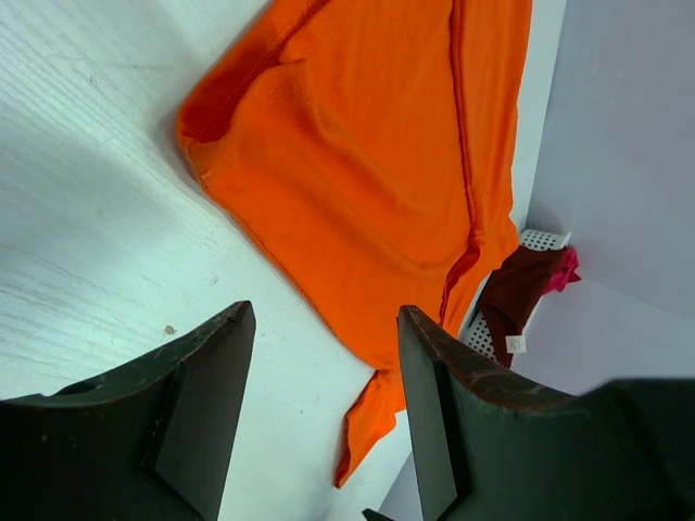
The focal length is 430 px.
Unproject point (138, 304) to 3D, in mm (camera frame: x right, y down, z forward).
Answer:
(-80, 16, 169)

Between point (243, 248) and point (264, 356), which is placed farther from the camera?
point (264, 356)

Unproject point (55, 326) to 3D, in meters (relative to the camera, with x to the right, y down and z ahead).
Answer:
(-0.097, 0.021, 0.144)

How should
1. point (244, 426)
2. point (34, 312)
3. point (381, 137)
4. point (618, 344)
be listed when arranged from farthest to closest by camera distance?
point (618, 344)
point (244, 426)
point (381, 137)
point (34, 312)

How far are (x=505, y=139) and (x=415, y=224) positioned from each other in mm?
174

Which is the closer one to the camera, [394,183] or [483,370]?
[483,370]

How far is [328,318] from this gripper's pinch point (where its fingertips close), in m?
0.158

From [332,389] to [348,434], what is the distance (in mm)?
120

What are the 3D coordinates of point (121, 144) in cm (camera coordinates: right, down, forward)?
(-7.0, -3.9, 13.7)

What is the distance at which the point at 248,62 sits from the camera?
0.159 metres

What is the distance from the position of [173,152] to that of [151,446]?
111 mm

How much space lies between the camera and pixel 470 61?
30.3 cm

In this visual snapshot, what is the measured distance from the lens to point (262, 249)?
212 millimetres

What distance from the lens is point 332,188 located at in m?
0.235

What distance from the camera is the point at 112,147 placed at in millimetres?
135

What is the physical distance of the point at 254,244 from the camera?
0.693ft

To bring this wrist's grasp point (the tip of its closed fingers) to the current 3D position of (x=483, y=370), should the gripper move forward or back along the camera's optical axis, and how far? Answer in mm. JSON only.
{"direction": "back", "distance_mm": 63}

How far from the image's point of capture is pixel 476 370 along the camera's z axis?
8.6 cm

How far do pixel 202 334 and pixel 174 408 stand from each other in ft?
0.100

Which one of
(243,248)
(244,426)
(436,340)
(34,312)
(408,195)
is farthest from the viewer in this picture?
(408,195)

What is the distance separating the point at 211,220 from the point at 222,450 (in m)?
0.100

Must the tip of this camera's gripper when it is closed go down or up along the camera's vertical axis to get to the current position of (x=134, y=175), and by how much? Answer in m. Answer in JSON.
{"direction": "up", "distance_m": 0.047}

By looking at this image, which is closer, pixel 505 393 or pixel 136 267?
pixel 505 393

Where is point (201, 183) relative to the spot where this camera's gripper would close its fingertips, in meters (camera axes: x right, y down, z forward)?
(-0.045, -0.046, 0.005)

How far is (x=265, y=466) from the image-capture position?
1.102 ft

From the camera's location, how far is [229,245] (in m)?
0.198

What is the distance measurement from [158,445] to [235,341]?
0.168 feet
